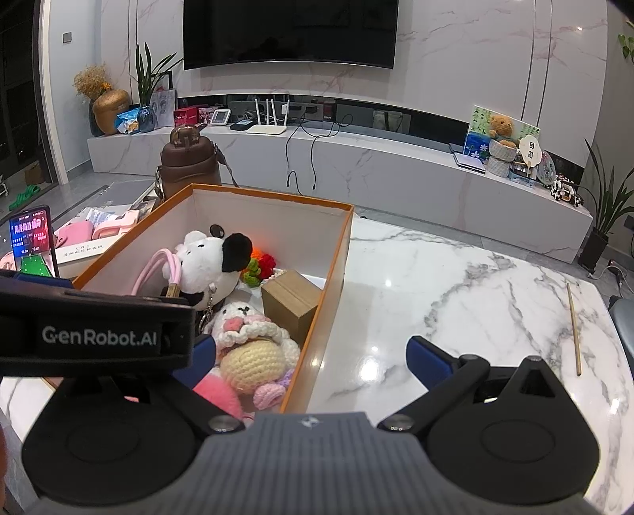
Range to point (x=488, y=77)? Answer: It's roughly 105.4 cm from the lens.
Can you tell if point (x=128, y=108) is closer to the camera than point (x=253, y=78)? Answer: Nope
Along the viewing direction, how far away is point (x=404, y=85)? Answer: I'd say 124.4 cm.
farther from camera: point (x=306, y=292) or point (x=299, y=202)? Answer: Point (x=299, y=202) is more distant.
How far is point (x=253, y=78) to point (x=253, y=230)? Answer: Around 150.4 cm.
What's the camera's distance to point (x=253, y=230)? Answer: 38.0 cm or so.
